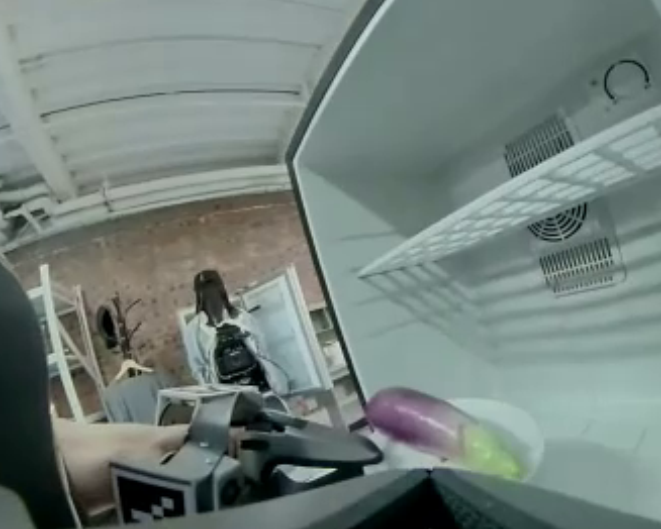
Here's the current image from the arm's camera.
camera-to-spot at x=281, y=57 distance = 219.2 centimeters
camera-to-spot at x=166, y=394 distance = 25.7 centimeters
camera-to-spot at x=655, y=116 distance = 9.0 centimeters
camera-to-spot at x=577, y=174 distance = 16.3 centimeters
camera-to-spot at x=332, y=81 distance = 28.8 centimeters
camera-to-spot at x=560, y=334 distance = 30.0 centimeters
depth of the spot at x=257, y=67 = 223.7 centimeters
